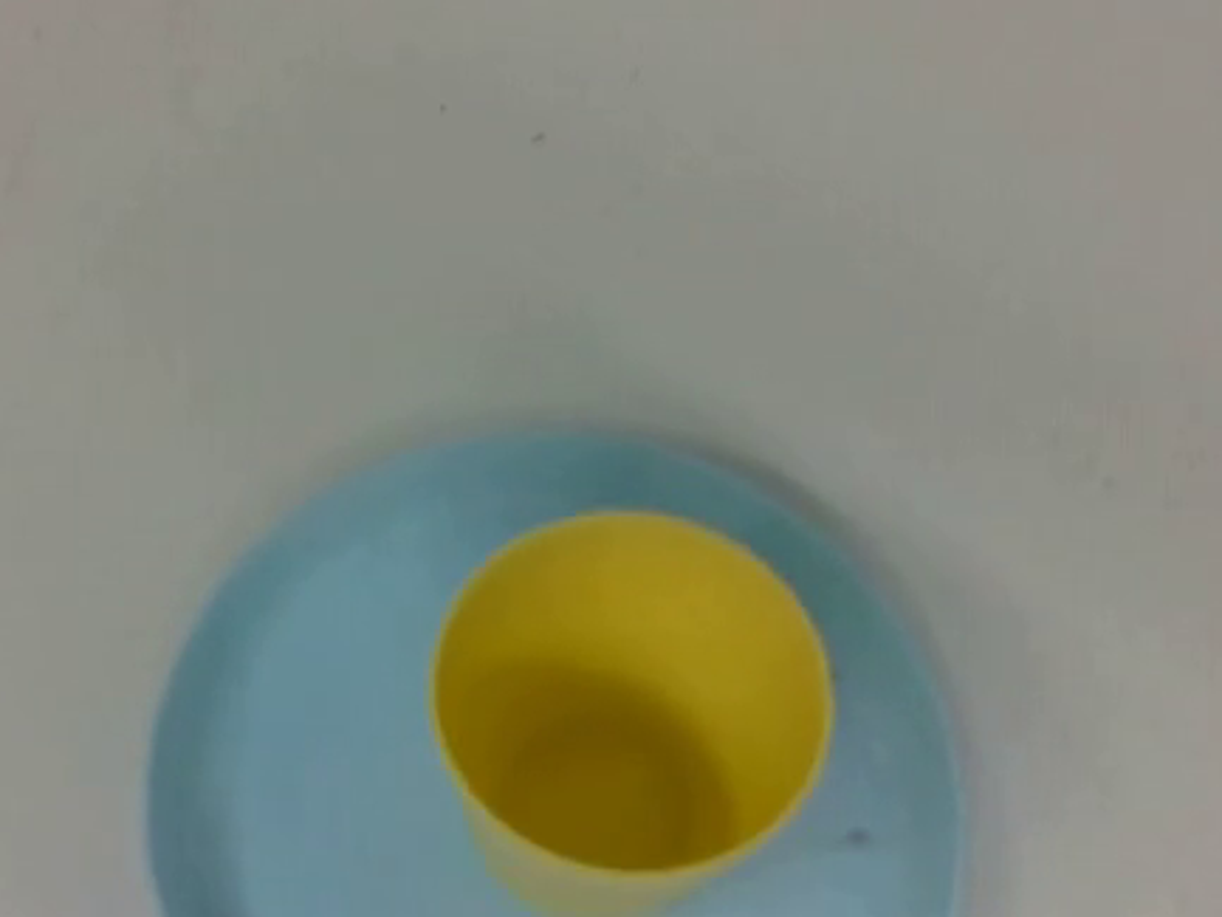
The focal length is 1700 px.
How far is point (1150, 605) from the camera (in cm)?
41.8
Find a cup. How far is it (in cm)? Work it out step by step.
Position in the image: (630, 675)
Opposite edges: (465, 800), (795, 599)
Apparent size = √((795 - 465)² + (800 - 599)²) = 386 px
Real size ≈ 8.8 cm
Depth = focal length × real size / apparent size = 1700 × 8.8 / 386 = 38.8 cm
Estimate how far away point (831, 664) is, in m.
0.409
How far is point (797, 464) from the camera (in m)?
0.433
